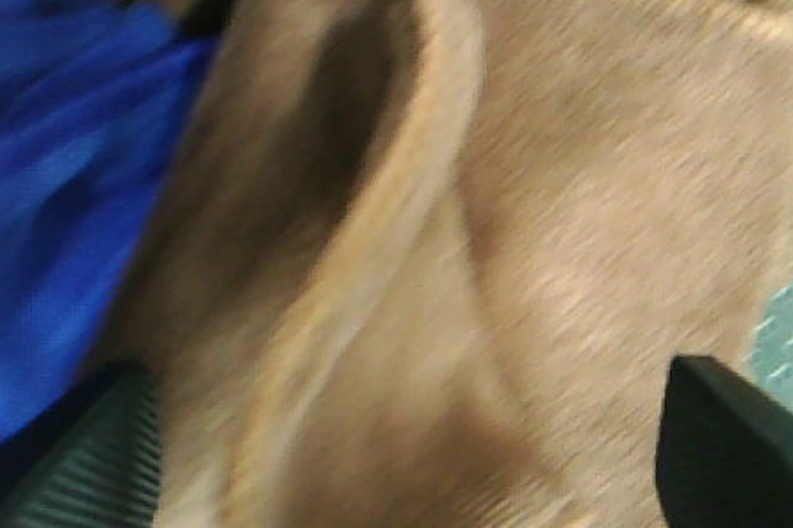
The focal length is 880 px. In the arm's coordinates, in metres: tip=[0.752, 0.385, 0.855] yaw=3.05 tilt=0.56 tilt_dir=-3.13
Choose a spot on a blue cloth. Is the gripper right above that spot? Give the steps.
Blue cloth: pixel (11, 113)
Where the gripper would land: (365, 386)
Error right in the picture ≈ -0.040 m
Error up in the picture ≈ 0.040 m
Picture right, in the arm's axes = (cos(yaw), sin(yaw)) = (cos(3.05), sin(3.05)) = (-0.996, 0.091)
Picture up, in the arm's axes = (-sin(yaw), cos(yaw)) = (-0.091, -0.996)
Move = error right · picture right + error up · picture up = -0.040 · (-0.996, 0.091) + 0.040 · (-0.091, -0.996) = (0.036, -0.043) m
Goal = tip + move = (0.752, 0.385) + (0.036, -0.043) = (0.788, 0.342) m
Distance to move = √(0.036² + (-0.043)²) = 0.056 m
Lined up (within 0.02 m)? 0.056 ≥ 0.02, so no
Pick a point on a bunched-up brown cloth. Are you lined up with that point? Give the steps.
Bunched-up brown cloth: pixel (494, 166)
Where the gripper would land: (365, 386)
Error right in the picture ≈ 0.059 m
Error up in the picture ≈ 0.013 m
Picture right, in the arm's axes = (cos(yaw), sin(yaw)) = (cos(3.05), sin(3.05)) = (-0.996, 0.091)
Picture up, in the arm's axes = (-sin(yaw), cos(yaw)) = (-0.091, -0.996)
Move = error right · picture right + error up · picture up = 0.059 · (-0.996, 0.091) + 0.013 · (-0.091, -0.996) = (-0.060, -0.008) m
Goal = tip + move = (0.752, 0.385) + (-0.060, -0.008) = (0.692, 0.377) m
Distance to move = √((-0.060)² + (-0.008)²) = 0.061 m
Lined up (within 0.02 m)? 0.061 ≥ 0.02, so no
